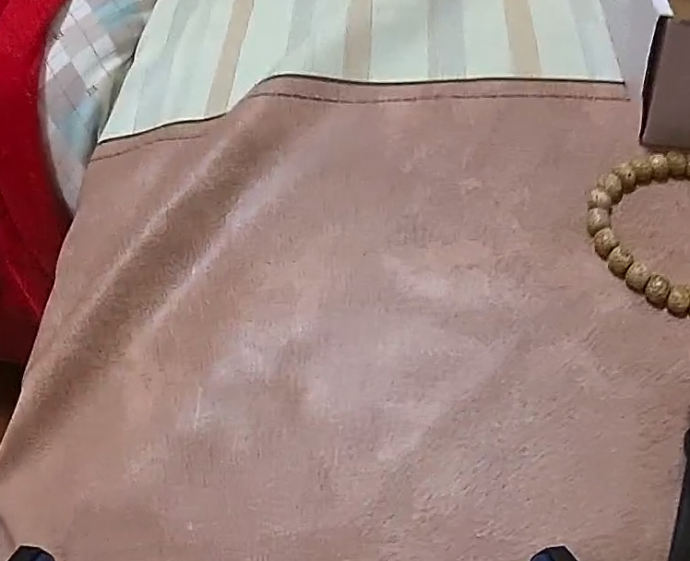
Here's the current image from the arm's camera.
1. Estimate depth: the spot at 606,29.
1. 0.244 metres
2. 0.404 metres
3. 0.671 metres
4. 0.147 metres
1. 0.244 metres
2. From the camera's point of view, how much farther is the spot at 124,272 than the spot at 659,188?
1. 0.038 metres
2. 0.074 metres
1. 0.038 metres
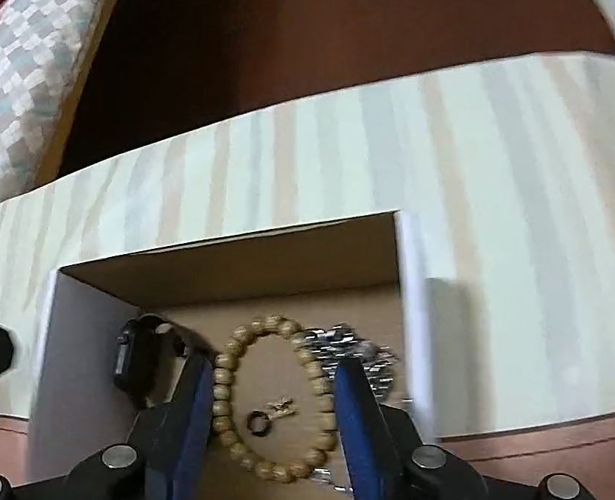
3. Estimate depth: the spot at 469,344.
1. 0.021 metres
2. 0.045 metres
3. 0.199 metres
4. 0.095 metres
3. 0.199 metres
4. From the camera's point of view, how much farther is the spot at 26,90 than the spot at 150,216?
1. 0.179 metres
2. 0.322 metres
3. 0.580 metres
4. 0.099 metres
1. 0.179 metres
